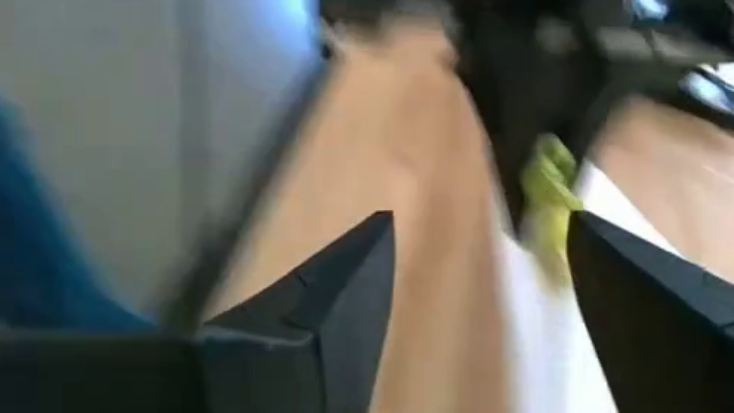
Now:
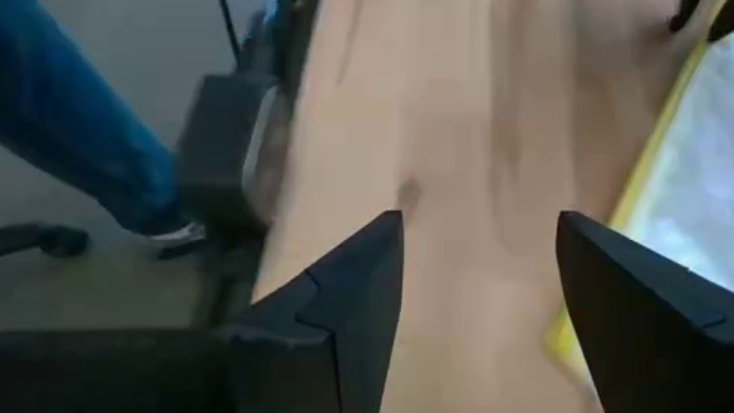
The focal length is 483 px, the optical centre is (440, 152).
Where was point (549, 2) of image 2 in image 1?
[456, 246]
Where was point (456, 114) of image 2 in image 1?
hidden
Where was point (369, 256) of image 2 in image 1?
on the gripper
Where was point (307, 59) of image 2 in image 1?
[225, 281]
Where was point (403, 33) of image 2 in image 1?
hidden
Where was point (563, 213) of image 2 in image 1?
on the gripper
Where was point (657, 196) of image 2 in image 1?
out of view
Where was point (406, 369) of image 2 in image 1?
out of view
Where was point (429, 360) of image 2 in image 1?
out of view
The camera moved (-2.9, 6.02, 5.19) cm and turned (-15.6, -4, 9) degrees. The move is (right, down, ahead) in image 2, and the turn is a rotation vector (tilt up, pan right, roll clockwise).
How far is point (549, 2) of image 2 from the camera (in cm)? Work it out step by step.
In image 1: (456, 246)
Lens distortion: small
With the camera's turn undone = (456, 246) rotated by (15.6, 4, -9) degrees = (494, 108)
Shift in y = 108 − 2 = 106 px
Pixels from centre = 108 − 152 = -44 px
Depth = (focal length × move down − pixels from centre × move ahead) / shift = (483 × 6.02 − (-44) × 5.19) / 106 = (2907.66 − (-228.36)) / 106 = 3136.02 / 106 = 29.6 cm
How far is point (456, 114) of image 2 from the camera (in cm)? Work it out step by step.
In image 1: hidden, so can't triangulate
Depth by eye ≈ 24.5 cm
